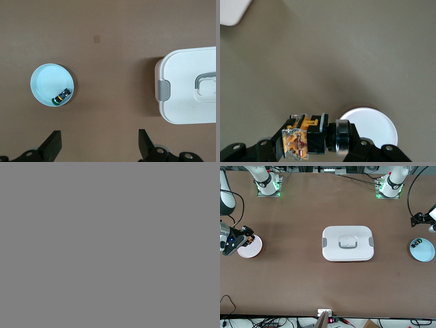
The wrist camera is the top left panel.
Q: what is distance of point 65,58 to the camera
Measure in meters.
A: ~0.548 meters.
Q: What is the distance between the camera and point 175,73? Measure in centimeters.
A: ~39.6 centimeters.
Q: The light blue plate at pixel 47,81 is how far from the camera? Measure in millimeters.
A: ~566 millimeters.
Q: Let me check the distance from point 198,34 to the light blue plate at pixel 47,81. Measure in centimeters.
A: ~64.8 centimeters.
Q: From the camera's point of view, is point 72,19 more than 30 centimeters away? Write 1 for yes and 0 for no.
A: 1
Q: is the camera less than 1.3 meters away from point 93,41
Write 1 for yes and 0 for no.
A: 1
